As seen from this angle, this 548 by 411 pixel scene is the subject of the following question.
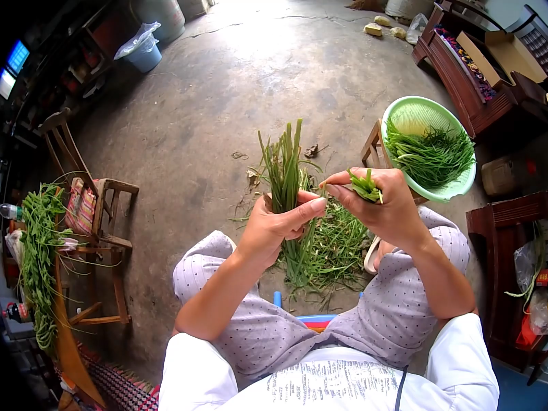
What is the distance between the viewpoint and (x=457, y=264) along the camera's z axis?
0.26 metres

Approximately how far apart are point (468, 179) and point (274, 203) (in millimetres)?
556

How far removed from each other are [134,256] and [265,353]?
881mm

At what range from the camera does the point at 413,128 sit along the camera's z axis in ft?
1.79

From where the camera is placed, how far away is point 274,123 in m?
0.93

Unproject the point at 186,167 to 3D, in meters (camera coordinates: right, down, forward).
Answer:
(-0.427, -0.180, 0.951)

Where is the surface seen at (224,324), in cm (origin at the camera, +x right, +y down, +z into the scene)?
(-8.8, 19.8, 30.6)

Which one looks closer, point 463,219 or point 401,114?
point 401,114

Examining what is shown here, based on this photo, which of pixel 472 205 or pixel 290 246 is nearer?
pixel 290 246

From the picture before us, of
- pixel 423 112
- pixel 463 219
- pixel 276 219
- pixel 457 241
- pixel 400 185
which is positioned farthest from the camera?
pixel 463 219

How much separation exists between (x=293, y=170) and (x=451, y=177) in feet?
1.86

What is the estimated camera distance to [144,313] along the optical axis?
0.85m

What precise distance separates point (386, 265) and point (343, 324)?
0.18 metres

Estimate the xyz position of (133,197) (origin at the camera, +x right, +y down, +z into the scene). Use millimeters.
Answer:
(-774, -41, 966)

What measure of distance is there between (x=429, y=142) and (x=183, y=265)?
76.7cm

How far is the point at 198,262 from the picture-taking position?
1.267 ft

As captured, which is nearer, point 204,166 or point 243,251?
point 243,251

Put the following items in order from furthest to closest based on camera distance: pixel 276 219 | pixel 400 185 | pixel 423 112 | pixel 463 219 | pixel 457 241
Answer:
pixel 463 219 → pixel 423 112 → pixel 457 241 → pixel 276 219 → pixel 400 185

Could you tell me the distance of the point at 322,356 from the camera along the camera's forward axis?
1.154 feet

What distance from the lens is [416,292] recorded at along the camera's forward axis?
307mm

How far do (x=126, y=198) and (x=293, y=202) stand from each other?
109.4cm

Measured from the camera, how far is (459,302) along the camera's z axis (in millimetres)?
197

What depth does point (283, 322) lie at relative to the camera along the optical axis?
441 mm
